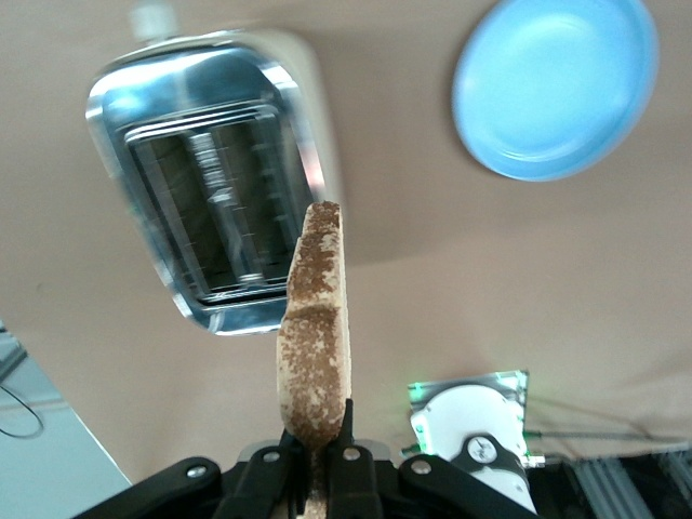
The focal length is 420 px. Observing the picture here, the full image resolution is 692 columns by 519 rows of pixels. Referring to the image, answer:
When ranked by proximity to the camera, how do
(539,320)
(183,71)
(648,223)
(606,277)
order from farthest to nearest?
1. (539,320)
2. (606,277)
3. (648,223)
4. (183,71)

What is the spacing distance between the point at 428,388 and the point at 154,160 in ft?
1.82

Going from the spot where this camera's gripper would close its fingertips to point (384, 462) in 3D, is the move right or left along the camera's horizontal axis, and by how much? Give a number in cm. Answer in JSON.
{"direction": "right", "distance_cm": 2.1}

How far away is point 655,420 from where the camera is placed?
742 mm

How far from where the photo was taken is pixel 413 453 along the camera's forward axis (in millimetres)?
777

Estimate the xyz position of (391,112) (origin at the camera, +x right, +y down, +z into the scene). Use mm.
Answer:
(48, -169, 467)

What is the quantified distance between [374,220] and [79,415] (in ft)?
2.06

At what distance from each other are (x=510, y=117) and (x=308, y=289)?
1.351ft

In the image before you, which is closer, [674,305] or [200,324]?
[200,324]

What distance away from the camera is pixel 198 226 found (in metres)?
0.34

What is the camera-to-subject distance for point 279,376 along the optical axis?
0.408 feet

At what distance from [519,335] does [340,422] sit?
57.6 cm

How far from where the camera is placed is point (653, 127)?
47.6 cm

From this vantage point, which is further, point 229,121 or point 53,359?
point 53,359

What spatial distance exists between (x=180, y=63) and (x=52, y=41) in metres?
0.27

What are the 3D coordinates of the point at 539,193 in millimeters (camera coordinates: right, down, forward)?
(235, -88, 517)

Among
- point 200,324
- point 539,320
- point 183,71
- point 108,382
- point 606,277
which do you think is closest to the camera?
point 183,71

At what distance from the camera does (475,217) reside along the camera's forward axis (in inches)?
21.06

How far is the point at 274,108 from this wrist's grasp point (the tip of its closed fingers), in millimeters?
216

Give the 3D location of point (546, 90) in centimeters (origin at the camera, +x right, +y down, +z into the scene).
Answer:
(21.2, -18.7, 44.7)

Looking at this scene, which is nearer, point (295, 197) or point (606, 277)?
point (295, 197)

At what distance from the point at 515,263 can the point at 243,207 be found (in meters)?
0.39

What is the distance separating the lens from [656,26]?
16.71 inches

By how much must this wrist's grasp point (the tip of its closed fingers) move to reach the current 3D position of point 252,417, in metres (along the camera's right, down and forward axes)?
(-0.160, 0.207, 0.567)

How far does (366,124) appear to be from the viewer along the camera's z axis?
473 mm

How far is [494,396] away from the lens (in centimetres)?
68.5

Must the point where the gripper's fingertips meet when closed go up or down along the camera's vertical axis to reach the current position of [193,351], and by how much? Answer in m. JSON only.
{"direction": "down", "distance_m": 0.074}
